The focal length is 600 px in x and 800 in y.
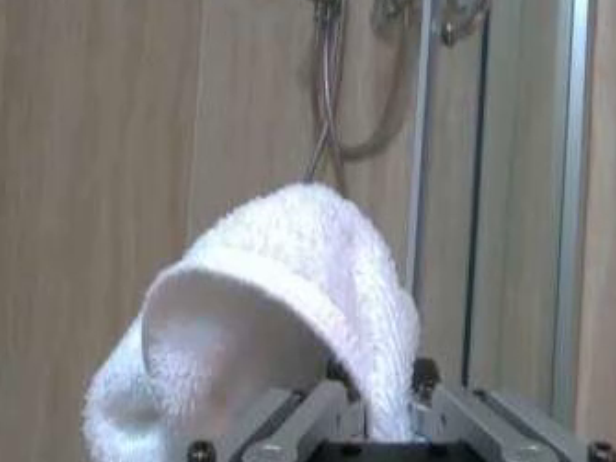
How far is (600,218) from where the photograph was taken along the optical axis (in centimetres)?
84.5

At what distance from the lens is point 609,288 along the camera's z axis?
2.740ft

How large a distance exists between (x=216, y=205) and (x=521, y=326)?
0.650m

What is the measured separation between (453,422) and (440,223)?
840 mm

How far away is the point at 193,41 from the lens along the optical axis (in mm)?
1313

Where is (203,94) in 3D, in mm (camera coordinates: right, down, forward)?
(-225, -223, 1312)

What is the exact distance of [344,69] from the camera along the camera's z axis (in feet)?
3.638

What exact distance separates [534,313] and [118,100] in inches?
32.14

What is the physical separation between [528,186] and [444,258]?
16.3 centimetres

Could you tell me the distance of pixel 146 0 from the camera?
121.2 centimetres

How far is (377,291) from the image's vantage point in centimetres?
19.6

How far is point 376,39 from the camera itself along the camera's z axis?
1075mm

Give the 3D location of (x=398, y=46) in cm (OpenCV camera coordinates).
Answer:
(16.1, -24.6, 104.7)

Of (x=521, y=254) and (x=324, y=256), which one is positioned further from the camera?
(x=521, y=254)

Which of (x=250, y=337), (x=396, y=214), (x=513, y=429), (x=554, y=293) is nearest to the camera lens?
(x=513, y=429)

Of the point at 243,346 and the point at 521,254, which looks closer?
the point at 243,346

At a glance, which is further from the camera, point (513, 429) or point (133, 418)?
point (133, 418)

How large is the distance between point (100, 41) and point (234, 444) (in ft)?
3.609

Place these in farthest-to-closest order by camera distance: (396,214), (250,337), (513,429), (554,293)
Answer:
1. (396,214)
2. (554,293)
3. (250,337)
4. (513,429)

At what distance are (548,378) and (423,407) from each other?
76.9 centimetres

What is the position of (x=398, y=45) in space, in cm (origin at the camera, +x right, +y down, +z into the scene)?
(16.1, -24.8, 104.8)

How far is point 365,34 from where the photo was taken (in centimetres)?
108.8

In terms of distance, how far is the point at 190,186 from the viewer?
4.320 ft
